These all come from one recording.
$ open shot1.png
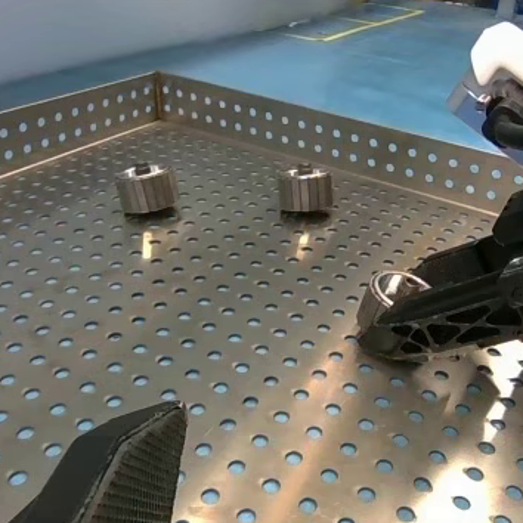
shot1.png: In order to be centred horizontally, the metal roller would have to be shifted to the right.
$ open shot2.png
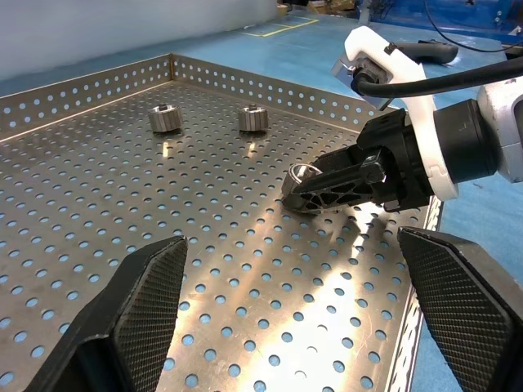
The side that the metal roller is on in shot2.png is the left.
